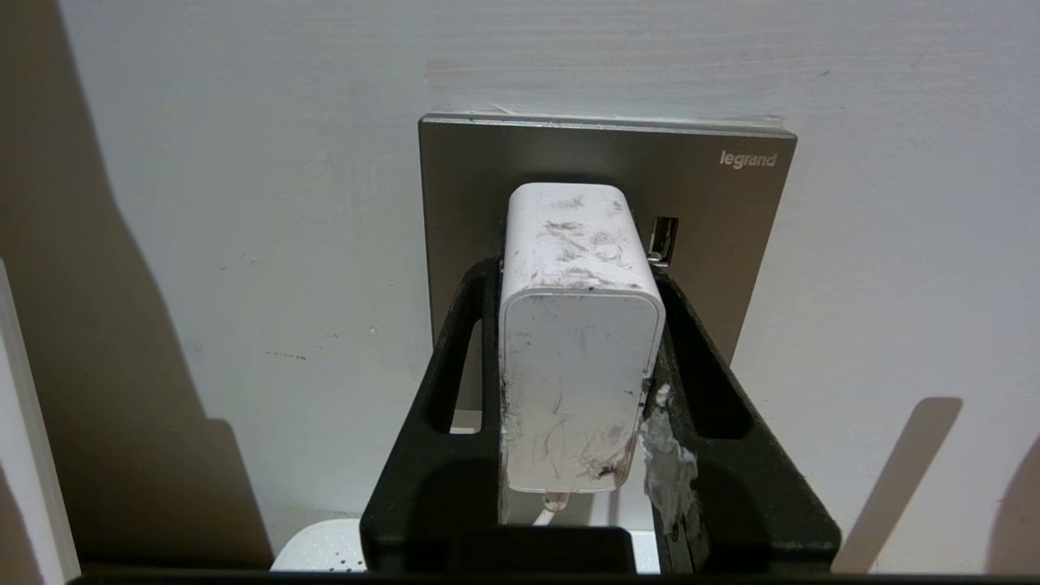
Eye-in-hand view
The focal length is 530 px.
Question: Any idea how far the adapter at 578,342 is from the wall socket at 715,203 (cm)?
Answer: approximately 6.1 cm

Question: How wide is the adapter at 578,342, for grasping purposes (cm)?
Answer: approximately 3.0 cm

Question: What's the span of the adapter at 578,342 along its longest direction (cm)?
Answer: approximately 7.1 cm

